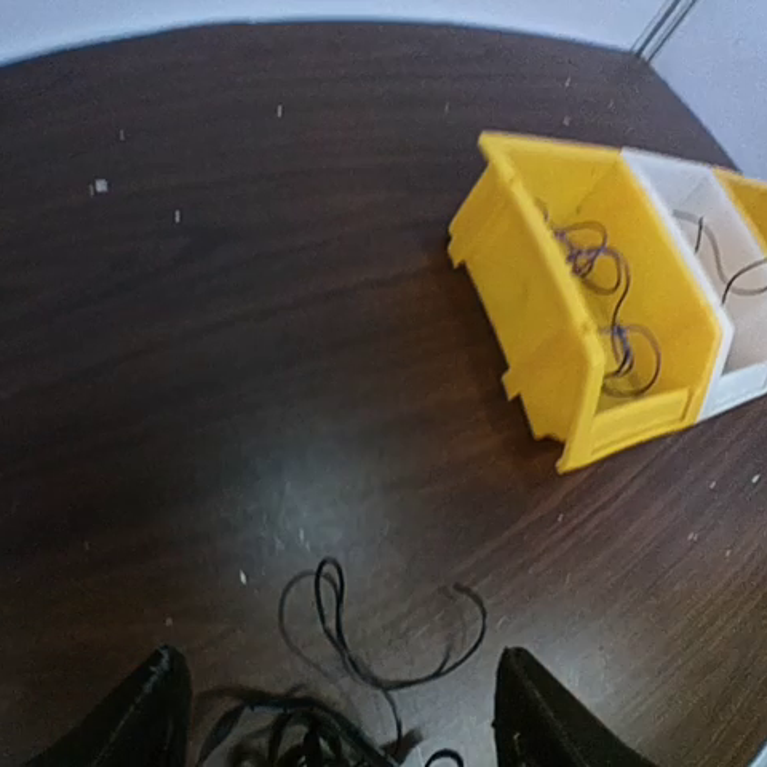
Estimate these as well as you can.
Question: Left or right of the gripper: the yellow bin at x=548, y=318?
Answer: Right.

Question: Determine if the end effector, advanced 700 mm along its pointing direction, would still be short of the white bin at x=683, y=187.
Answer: No.

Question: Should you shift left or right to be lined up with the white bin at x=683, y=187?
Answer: Right.

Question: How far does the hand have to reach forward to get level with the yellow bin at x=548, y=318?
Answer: 188 mm.

